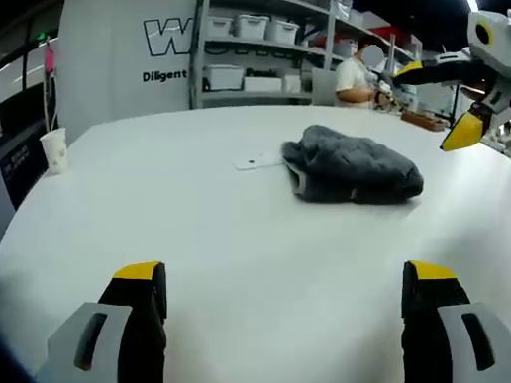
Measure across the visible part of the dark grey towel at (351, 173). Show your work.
True span ≈ 9.1 cm
Edge pixels: (351, 200), (353, 137)
Span in the image = √((353 − 351)² + (200 − 137)²) = 63 px
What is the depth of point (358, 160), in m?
0.264
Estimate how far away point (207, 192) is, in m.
0.275
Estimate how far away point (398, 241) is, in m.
0.211
